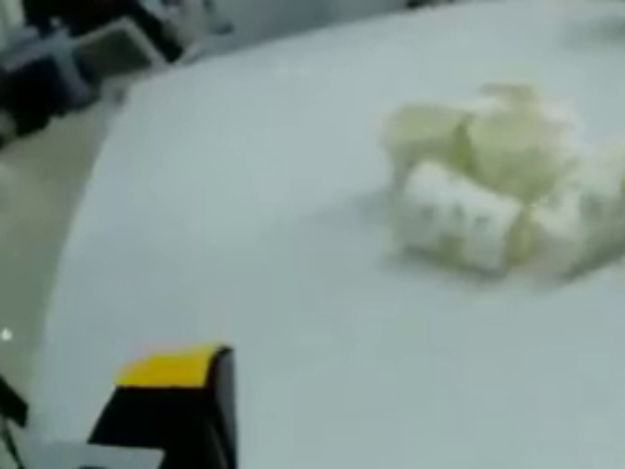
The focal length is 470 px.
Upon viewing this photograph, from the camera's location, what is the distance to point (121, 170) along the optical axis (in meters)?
0.670

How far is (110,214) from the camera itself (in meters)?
0.569

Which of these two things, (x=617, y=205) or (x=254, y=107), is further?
(x=254, y=107)

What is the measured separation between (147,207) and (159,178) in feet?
0.228

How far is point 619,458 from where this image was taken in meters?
0.202

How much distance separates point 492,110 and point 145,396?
373 millimetres

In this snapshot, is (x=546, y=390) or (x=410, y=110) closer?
(x=546, y=390)

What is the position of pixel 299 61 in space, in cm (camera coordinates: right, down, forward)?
(-3.9, -34.1, 91.7)

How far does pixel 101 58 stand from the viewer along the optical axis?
1956 mm

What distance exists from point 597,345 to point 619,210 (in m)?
0.110

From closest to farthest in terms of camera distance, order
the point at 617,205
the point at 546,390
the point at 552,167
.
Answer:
the point at 546,390 < the point at 617,205 < the point at 552,167

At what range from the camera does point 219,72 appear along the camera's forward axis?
98.3 cm

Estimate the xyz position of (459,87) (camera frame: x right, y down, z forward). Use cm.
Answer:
(21.1, -21.4, 64.4)

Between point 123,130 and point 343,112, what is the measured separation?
0.437 meters

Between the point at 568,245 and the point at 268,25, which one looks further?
the point at 268,25

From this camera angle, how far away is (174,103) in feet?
2.871

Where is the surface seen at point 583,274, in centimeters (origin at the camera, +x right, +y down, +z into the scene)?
(19.9, 3.6, 31.3)

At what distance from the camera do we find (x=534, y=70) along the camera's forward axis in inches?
25.40

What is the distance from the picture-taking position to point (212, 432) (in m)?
0.093

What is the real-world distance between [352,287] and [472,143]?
5.89 inches

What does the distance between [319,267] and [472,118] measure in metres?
0.183

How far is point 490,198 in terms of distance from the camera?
32.7cm

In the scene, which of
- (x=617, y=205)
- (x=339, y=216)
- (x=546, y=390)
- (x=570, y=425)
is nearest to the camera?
(x=570, y=425)
